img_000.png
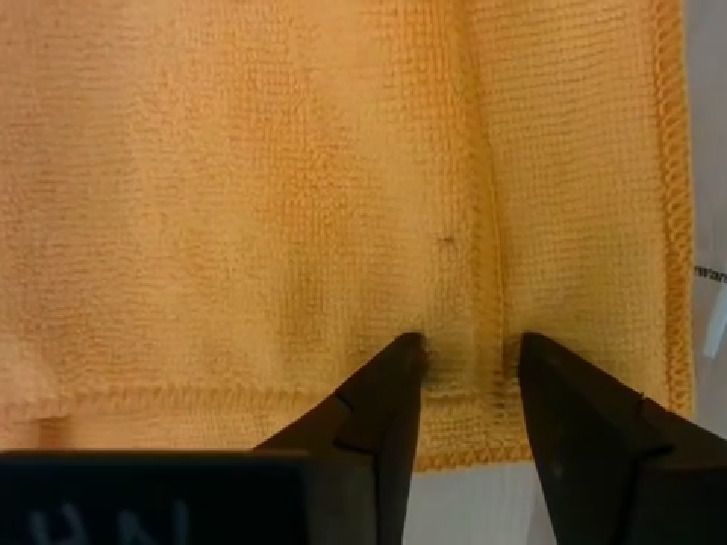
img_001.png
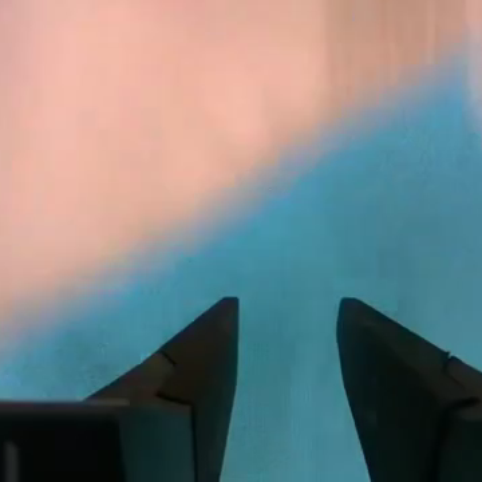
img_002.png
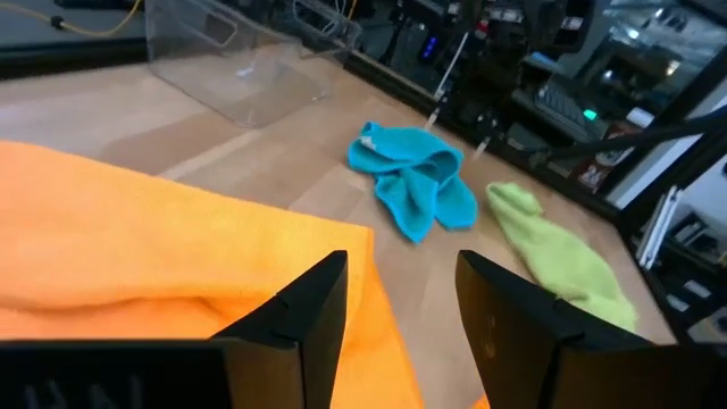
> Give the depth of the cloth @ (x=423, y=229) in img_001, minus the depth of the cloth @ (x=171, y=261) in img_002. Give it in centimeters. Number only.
-9.3
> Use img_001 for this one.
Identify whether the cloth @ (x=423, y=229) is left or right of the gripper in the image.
right
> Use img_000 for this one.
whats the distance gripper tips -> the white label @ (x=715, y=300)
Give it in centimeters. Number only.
5.4
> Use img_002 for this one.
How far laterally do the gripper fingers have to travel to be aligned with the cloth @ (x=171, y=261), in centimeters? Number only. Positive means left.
13.3
